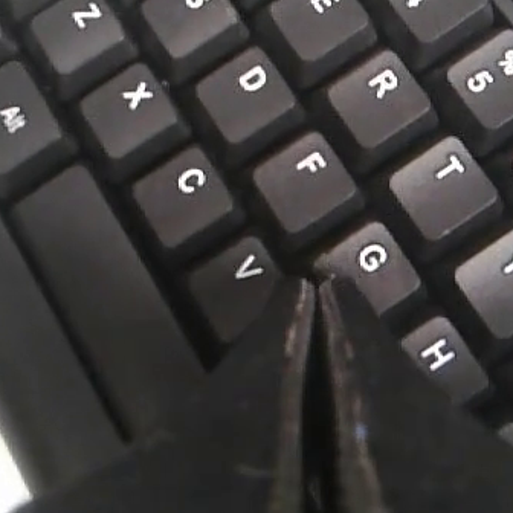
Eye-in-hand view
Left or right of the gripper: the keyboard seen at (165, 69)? Left.
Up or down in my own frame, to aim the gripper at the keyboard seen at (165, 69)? Up.
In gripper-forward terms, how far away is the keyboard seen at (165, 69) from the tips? 0.037 m.
